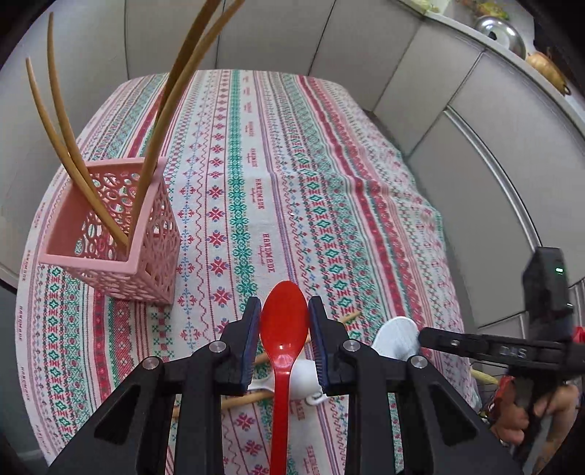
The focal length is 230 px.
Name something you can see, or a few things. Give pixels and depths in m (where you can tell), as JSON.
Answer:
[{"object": "red spoon", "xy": [283, 328], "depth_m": 0.111}, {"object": "basket", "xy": [110, 234]}, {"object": "tablecloth", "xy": [292, 164], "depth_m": 0.289}]

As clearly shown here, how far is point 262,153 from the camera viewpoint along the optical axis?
0.950ft

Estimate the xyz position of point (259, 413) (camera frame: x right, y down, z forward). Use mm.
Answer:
(-23, 142, 152)

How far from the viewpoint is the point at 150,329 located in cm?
16.1

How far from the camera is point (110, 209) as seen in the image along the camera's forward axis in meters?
0.147

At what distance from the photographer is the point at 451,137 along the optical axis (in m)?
0.575

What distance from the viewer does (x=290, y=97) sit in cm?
38.8

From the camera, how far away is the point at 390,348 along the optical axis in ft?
0.649

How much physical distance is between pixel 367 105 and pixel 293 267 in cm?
114.6

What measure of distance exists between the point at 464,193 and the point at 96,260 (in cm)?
88.3

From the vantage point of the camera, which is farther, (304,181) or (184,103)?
(184,103)

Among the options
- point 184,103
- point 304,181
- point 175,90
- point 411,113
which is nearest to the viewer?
point 175,90

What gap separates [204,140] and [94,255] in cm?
21.7

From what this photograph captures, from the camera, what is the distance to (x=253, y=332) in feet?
0.308

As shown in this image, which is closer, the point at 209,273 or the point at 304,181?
the point at 209,273

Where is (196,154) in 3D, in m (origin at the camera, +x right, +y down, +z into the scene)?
(-0.119, -0.123, 0.265)

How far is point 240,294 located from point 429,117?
950mm

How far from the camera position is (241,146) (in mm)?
287
